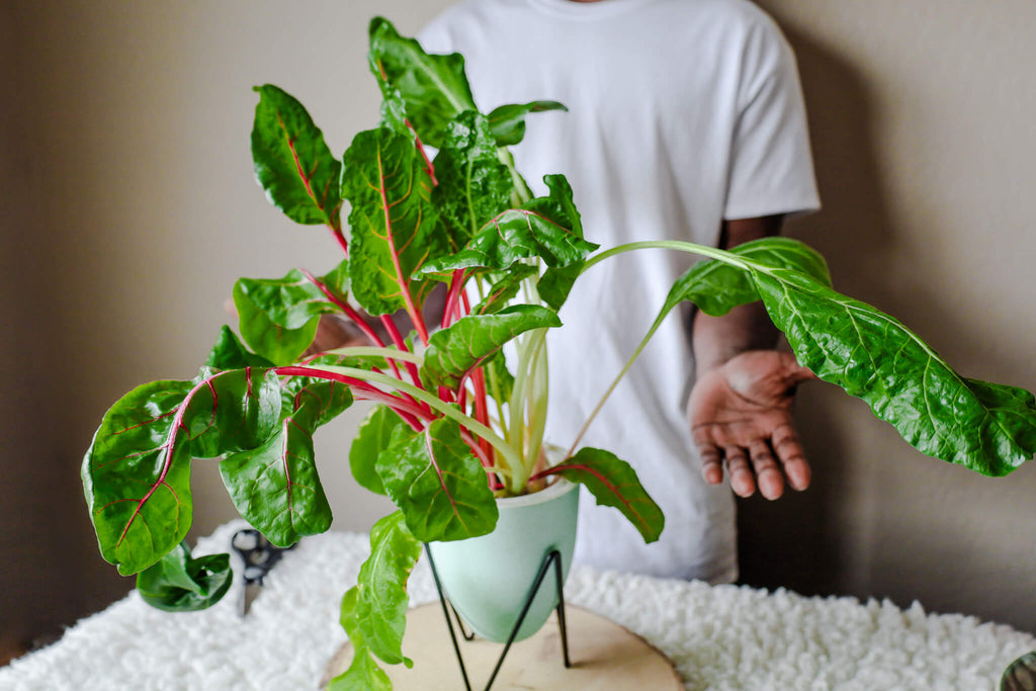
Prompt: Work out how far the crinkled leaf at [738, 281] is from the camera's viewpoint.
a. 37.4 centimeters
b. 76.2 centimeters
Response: b. 76.2 centimeters

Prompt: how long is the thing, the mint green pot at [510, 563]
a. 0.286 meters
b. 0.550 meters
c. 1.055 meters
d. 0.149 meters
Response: d. 0.149 meters

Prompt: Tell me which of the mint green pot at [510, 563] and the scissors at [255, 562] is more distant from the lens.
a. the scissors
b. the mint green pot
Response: a. the scissors

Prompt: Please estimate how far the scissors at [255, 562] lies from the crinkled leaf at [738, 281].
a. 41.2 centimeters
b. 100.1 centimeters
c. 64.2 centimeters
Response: c. 64.2 centimeters

